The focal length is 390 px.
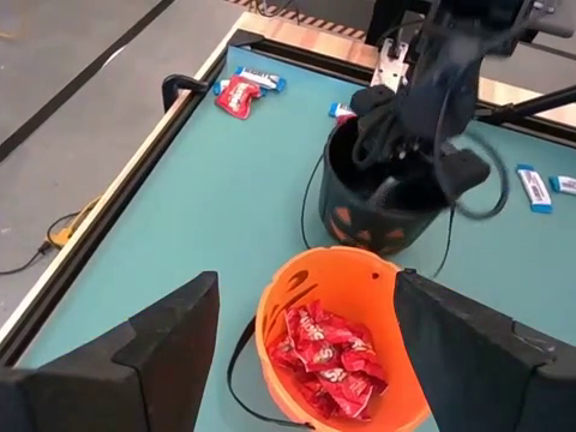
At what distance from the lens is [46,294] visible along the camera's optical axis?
46.8 cm

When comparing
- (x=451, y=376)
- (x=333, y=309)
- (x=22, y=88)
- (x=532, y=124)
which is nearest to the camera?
(x=451, y=376)

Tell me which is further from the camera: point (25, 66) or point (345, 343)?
point (25, 66)

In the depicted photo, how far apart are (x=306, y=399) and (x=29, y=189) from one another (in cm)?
167.5

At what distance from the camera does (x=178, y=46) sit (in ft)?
7.50

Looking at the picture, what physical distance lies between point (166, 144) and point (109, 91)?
5.403 ft

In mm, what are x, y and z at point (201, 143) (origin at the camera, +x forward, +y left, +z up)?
(652, 147, 122)

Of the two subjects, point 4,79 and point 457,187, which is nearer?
point 457,187

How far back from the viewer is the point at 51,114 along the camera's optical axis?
1.87 metres

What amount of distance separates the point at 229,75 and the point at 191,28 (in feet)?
6.36

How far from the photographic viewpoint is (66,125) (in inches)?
72.52

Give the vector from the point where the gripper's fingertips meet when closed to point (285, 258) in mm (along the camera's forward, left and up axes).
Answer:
(437, 11, -40)

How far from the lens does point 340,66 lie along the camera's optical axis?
0.80 metres

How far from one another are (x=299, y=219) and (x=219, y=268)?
5.62 inches

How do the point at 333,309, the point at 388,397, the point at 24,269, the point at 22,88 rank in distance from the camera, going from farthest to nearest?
the point at 22,88 → the point at 24,269 → the point at 333,309 → the point at 388,397

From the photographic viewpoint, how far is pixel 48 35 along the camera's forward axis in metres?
2.21

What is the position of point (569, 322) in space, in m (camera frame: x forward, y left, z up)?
(0.540, -0.385, -0.146)

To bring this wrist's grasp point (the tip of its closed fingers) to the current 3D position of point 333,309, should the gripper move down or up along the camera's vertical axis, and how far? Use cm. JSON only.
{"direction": "down", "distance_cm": 9.3}

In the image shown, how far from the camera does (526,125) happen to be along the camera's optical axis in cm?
75.2

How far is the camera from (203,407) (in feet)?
1.41

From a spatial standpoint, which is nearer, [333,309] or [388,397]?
[388,397]

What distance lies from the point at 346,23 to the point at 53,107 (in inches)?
62.86

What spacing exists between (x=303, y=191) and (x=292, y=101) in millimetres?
214

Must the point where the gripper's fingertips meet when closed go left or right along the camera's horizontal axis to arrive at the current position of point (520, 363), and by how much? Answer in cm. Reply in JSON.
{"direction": "right", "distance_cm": 3.0}

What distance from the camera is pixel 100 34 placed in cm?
226.9

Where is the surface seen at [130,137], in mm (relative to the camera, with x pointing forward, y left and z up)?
(1846, 763, 379)

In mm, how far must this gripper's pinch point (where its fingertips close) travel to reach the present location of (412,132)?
329
